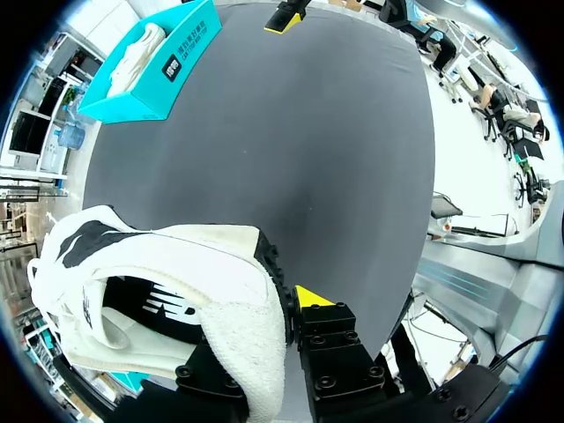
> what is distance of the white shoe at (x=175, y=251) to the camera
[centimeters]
7.7 centimetres
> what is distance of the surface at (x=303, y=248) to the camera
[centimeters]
34.4 centimetres
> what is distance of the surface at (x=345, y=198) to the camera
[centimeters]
34.1 centimetres
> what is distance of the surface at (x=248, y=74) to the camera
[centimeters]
33.2 centimetres
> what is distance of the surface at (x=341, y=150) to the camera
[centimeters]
33.8 centimetres
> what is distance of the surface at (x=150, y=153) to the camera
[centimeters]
33.7 centimetres
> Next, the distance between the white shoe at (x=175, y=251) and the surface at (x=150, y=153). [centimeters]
39.6 centimetres
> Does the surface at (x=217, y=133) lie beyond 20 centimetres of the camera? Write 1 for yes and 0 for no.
1
